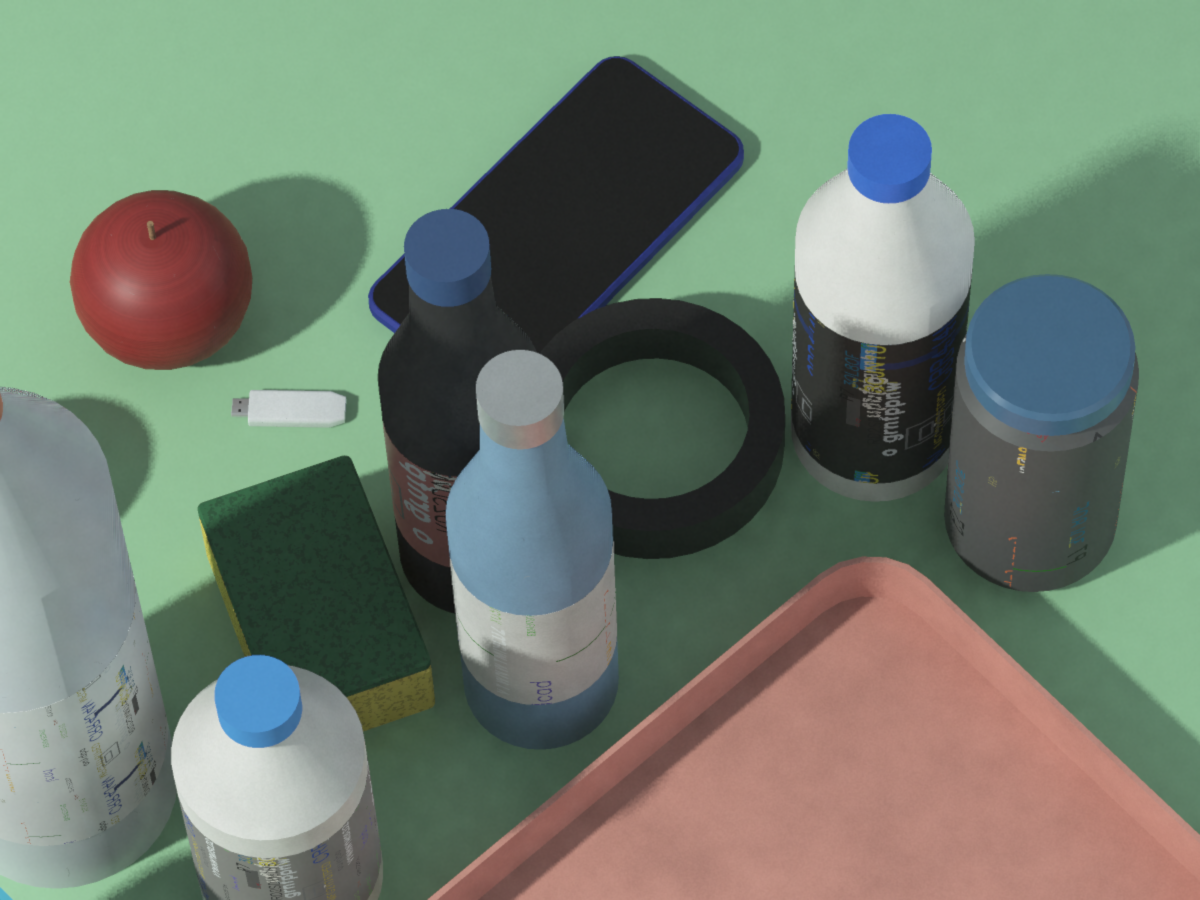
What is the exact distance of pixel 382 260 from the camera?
1.991m

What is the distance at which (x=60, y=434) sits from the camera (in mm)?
1662

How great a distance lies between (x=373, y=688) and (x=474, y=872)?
0.084m

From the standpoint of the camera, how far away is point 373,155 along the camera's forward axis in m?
2.014

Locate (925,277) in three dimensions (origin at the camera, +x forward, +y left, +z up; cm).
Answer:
(179.9, -11.9, 6.3)

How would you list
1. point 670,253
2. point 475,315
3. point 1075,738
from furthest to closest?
point 670,253
point 1075,738
point 475,315

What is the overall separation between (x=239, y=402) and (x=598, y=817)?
0.231 meters

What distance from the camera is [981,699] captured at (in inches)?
74.33

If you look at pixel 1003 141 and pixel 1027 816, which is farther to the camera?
pixel 1003 141

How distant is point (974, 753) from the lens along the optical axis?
1877mm

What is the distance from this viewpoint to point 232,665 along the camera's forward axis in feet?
5.676

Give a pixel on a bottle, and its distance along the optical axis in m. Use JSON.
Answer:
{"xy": [879, 316], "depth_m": 1.806}

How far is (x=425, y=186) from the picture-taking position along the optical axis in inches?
79.01

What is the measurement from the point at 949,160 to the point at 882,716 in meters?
0.254

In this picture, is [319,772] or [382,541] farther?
[382,541]

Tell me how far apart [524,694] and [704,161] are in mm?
271

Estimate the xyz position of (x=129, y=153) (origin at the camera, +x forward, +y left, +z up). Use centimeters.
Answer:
(201.8, 19.3, 12.2)

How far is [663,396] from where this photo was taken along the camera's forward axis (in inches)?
77.08
